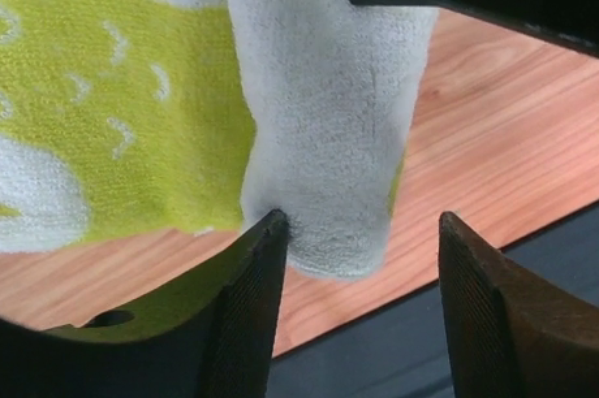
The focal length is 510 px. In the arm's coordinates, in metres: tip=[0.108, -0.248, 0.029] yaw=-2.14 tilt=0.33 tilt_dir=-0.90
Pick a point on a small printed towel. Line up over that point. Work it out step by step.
Small printed towel: at (158, 63)
Going straight down, the gripper lands at: (361, 227)
Offset right in the picture ≈ -0.050 m
Offset up in the picture ≈ 0.049 m
Picture right, in the arm's axes = (cos(yaw), sin(yaw)) = (cos(-2.14), sin(-2.14)) = (-0.539, -0.842)
Picture up, in the arm's axes = (-sin(yaw), cos(yaw)) = (0.842, -0.539)
Move = offset right · picture right + offset up · picture up = -0.050 · (-0.539, -0.842) + 0.049 · (0.842, -0.539) = (0.068, 0.016) m
Goal = tip + move = (0.108, -0.248) + (0.068, 0.016) = (0.176, -0.232) m
Distance to move = √(0.068² + 0.016²) = 0.070 m
Lined up to begin with (within 0.02 m)? 0.070 ≥ 0.02, so no
